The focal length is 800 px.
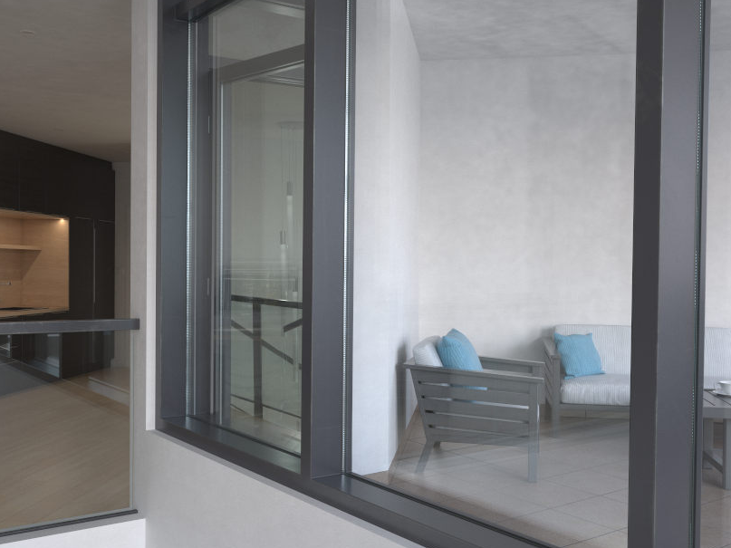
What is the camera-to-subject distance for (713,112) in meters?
1.64

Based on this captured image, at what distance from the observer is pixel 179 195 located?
11.8 ft

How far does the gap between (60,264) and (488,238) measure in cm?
817

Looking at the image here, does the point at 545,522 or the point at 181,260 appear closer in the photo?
the point at 545,522

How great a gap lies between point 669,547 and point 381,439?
1.03 m

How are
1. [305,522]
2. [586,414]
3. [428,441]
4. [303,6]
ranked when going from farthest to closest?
1. [303,6]
2. [305,522]
3. [428,441]
4. [586,414]

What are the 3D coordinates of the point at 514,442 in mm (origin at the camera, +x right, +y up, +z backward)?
(380, -430, -2056)

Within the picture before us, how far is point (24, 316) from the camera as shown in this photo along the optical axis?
8.38m

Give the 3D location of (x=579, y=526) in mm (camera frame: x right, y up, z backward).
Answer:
(501, -593, -1894)

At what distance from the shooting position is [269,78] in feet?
10.0

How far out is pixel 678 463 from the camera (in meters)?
1.65

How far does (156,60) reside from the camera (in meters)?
3.60

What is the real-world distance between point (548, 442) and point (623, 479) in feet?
0.72

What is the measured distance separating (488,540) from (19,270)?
336 inches

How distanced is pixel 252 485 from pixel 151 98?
181 centimetres

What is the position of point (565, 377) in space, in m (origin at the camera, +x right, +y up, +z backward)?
(0.48, -0.25, -1.93)

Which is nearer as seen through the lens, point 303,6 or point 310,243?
point 310,243

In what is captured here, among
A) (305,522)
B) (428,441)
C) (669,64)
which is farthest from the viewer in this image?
(305,522)

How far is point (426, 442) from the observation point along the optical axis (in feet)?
7.63

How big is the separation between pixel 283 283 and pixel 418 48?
40.2 inches

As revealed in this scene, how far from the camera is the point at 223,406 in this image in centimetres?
335

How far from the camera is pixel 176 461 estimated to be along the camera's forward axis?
10.9 feet

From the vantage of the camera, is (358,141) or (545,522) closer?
(545,522)
